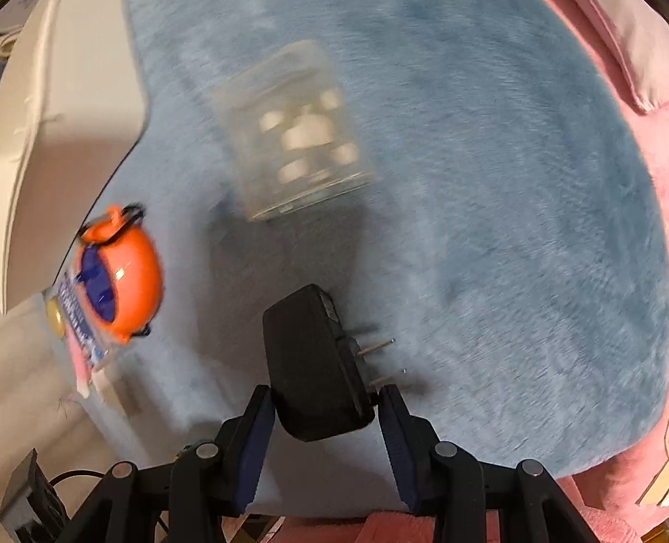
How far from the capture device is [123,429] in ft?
0.871

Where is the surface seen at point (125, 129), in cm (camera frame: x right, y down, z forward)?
(-11.8, -8.9, 12.8)

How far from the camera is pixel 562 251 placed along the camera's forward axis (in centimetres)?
9.3

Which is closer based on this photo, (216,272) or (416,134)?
(416,134)

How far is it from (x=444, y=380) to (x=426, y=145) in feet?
0.326

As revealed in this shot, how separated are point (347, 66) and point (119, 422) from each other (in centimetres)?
40.9

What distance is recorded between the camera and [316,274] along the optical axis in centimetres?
13.0

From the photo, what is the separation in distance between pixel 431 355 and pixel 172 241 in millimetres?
149

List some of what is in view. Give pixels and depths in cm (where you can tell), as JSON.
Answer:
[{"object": "white tray", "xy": [56, 119]}, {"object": "clear plastic box", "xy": [294, 133]}, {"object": "black plug adapter", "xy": [313, 385], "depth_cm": 10.5}]

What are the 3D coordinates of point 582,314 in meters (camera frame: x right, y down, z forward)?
(0.105, 0.013, 0.093)

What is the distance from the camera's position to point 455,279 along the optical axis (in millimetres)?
111

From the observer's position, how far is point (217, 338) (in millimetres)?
159

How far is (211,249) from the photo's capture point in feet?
0.479

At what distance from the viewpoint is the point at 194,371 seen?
0.576 feet

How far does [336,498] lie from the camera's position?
0.540 ft

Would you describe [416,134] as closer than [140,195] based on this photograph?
Yes

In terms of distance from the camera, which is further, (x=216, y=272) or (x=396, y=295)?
(x=216, y=272)

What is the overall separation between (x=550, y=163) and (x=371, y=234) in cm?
7.9
